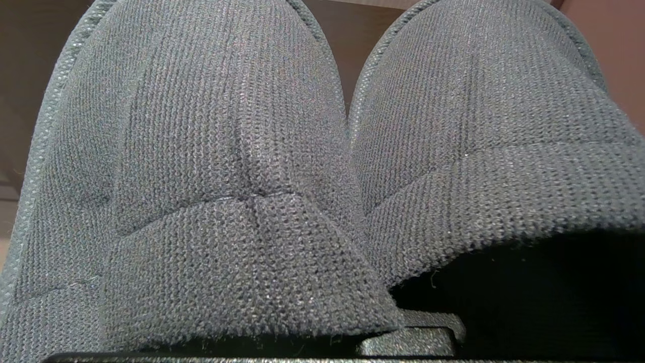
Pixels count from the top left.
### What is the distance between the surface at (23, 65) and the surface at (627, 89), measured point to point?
50.1 in

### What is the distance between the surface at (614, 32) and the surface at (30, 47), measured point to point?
49.9 in

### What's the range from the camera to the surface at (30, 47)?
33.8 in

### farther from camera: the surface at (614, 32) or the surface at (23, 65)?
the surface at (23, 65)

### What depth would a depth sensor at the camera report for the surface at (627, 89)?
17.2 in

